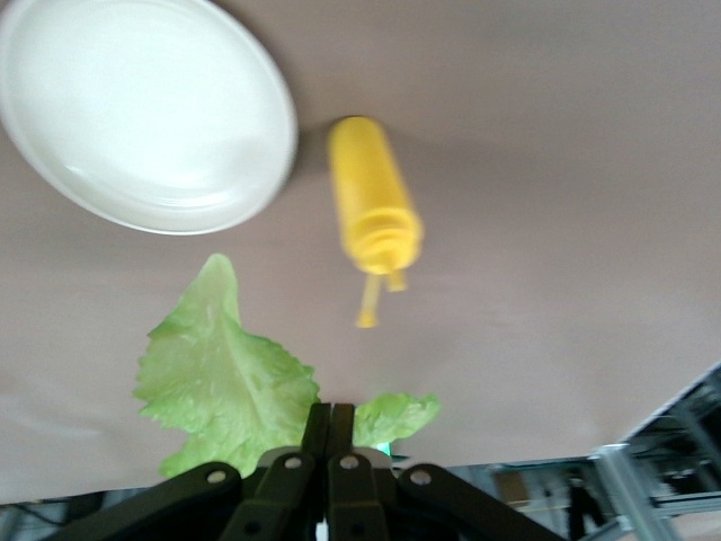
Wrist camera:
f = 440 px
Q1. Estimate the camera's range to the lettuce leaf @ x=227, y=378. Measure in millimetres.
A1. 158

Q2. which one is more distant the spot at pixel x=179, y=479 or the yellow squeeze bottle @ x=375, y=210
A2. yellow squeeze bottle @ x=375, y=210

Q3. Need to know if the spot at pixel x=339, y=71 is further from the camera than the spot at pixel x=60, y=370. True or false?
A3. False

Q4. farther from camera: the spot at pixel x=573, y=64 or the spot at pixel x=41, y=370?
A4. spot at pixel x=41, y=370

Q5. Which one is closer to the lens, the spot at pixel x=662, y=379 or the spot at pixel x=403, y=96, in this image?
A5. spot at pixel x=403, y=96

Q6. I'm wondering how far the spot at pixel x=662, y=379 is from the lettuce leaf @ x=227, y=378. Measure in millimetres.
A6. 869

